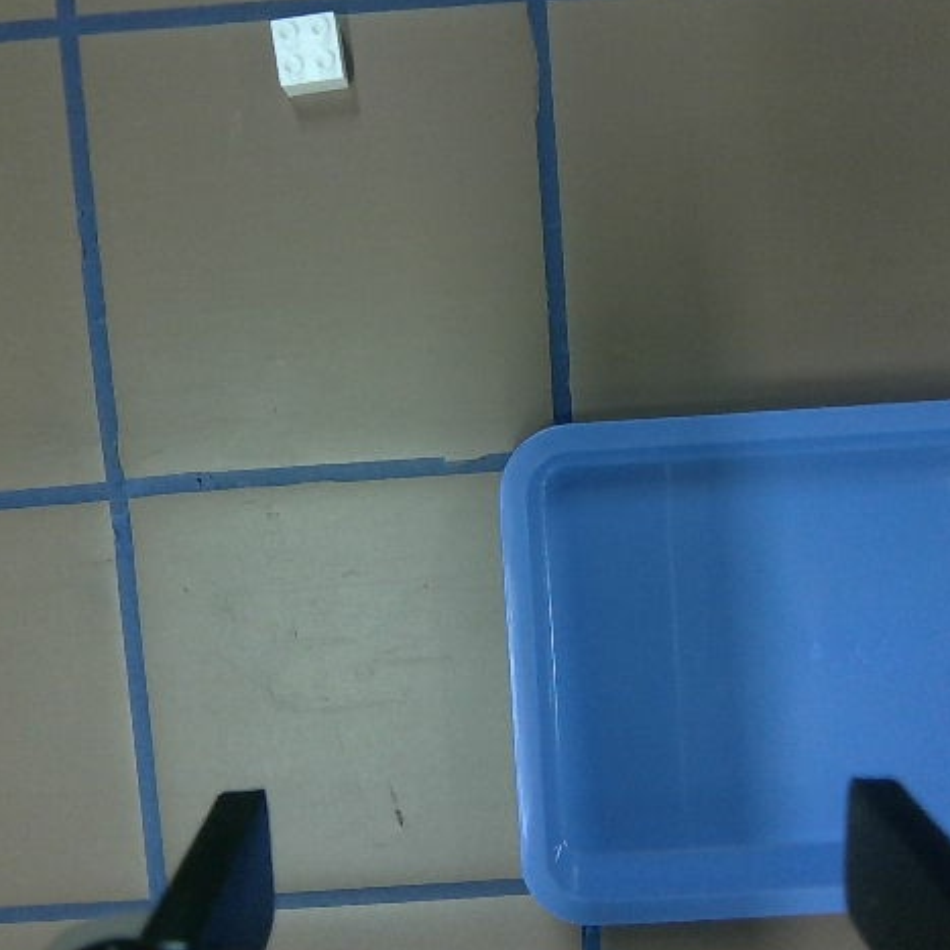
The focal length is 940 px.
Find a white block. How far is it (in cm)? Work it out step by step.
Location: (306, 41)
Edge pixels: (303, 15), (315, 91)
Size in pixels = √((315 - 303)² + (91 - 15)²) = 77 px
Physical size ≈ 3.6 cm
Distance from the camera = focal length × physical size / size in pixels = 940 × 3.6 / 77 = 43.9 cm
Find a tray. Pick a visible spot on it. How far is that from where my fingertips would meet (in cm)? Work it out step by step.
Where the fingertips would meet: pixel (550, 805), depth ≈ 16.0 cm
Tray: pixel (767, 607), depth ≈ 50.6 cm
Ahead = object depth - fingertip depth = 50.6 - 16.0 = 34.6 cm
Right of the fingertips ≈ 14.3 cm
Down from the fingertips ≈ 1.7 cm
Distance = √(ahead² + right² + down²) = √(34.6² + 14.3² + 1.7²) = 37.5 cm
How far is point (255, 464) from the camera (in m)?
0.503
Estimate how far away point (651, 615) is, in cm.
50.7
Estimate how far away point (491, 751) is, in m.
0.517
